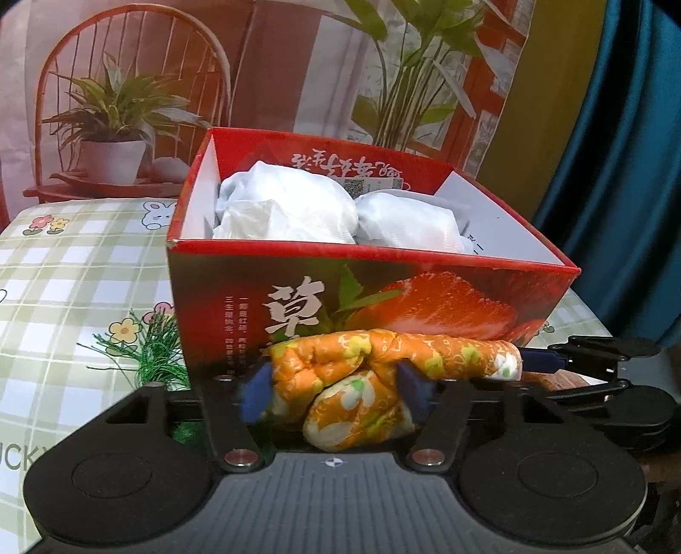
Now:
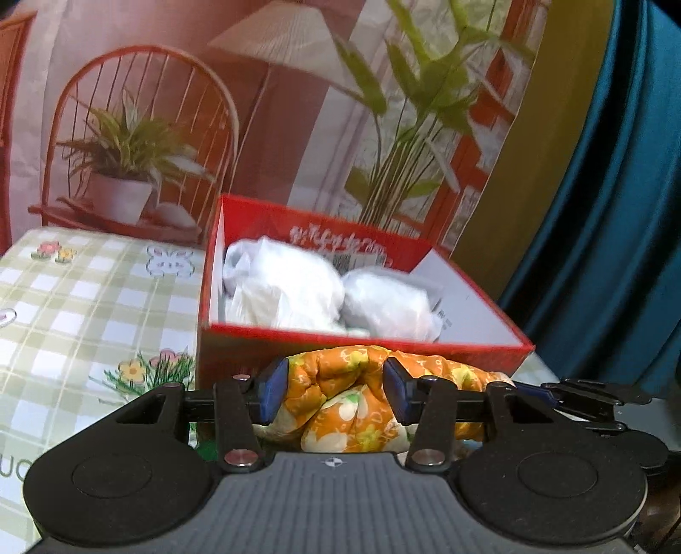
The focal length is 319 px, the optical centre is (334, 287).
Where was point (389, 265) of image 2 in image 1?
[408, 188]
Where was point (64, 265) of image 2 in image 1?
[55, 235]
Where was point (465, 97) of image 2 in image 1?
[470, 19]
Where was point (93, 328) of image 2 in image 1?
[84, 291]
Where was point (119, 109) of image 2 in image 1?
[102, 73]
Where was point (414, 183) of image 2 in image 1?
[426, 108]
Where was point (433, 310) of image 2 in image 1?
[462, 233]
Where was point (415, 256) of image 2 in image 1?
[436, 178]
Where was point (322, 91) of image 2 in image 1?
[315, 21]
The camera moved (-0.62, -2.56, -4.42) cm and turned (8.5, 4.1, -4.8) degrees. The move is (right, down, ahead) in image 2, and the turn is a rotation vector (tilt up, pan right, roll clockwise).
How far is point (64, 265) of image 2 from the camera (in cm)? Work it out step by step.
Match in image 1: (55, 235)
Lens distortion: too large to triangulate
Depth by eye ≈ 30.9 cm
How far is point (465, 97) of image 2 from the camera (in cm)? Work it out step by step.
Match in image 1: (470, 19)
Lens distortion: too large to triangulate
Depth by eye ≈ 50.1 cm
